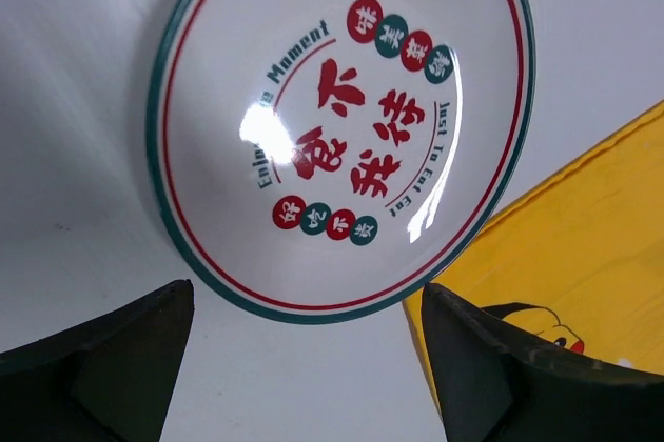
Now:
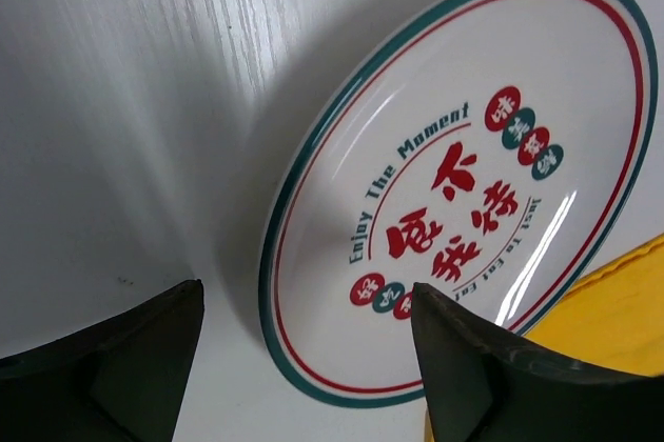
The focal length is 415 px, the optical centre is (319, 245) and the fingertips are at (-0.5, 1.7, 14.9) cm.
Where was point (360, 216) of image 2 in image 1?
[253, 142]
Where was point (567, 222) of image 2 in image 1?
[485, 121]
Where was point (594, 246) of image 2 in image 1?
[518, 142]
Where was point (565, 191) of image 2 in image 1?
[471, 90]
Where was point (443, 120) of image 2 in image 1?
[304, 41]
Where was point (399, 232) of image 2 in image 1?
[301, 153]
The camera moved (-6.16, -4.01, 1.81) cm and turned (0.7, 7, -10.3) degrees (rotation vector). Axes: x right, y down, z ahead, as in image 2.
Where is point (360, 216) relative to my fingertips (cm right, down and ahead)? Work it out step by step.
Match in image 1: (253, 142)
Lens distortion: small
Corrected for the turn = (253, 142) rotated by (-0.7, -7, 10.3) degrees = (220, 130)
Shift in x = 220 − 360 = -140 px
Pixels from centre = 220 − 319 = -99 px
Depth = (focal length × move right − pixels from centre × move ahead) / shift = (415 × (-6.16) − (-99) × 1.81) / (-140) = (-2556.4 − (-179.19)) / (-140) = -2377.21 / (-140) = 17.0 cm
Right of the camera = (x − centre x) × depth / focal length = (360 − 319) × 17.0 / 415 = 1.7 cm
Down from the camera = (y − centre y) × depth / focal length = (216 − 245) × 17.0 / 415 = -1.2 cm
Offset = (right, down, depth) − fingertips = (1.7, -1.2, 17.0) − (-0.5, 1.7, 14.9) = (2.2, -2.9, 2.1) cm
Would closing now pinch that exact spot? no
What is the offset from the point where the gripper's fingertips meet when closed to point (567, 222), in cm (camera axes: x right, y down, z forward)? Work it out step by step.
Match in image 1: (485, 121)
Lens distortion: small
Corrected for the turn = (485, 121) rotated by (-0.7, -7, 10.3) degrees = (446, 157)
Shift in x = 446 − 567 = -121 px
Pixels from centre = 446 − 319 = 127 px
Depth = (focal length × move right − pixels from centre × move ahead) / shift = (415 × (-6.16) − 127 × 1.81) / (-121) = (-2556.4 − 229.87) / (-121) = -2786.27 / (-121) = 23.0 cm
Right of the camera = (x − centre x) × depth / focal length = (567 − 319) × 23.0 / 415 = 13.7 cm
Down from the camera = (y − centre y) × depth / focal length = (222 − 245) × 23.0 / 415 = -1.3 cm
Offset = (right, down, depth) − fingertips = (13.7, -1.3, 23.0) − (-0.5, 1.7, 14.9) = (14.2, -3.0, 8.1) cm
Would closing now pinch that exact spot? no
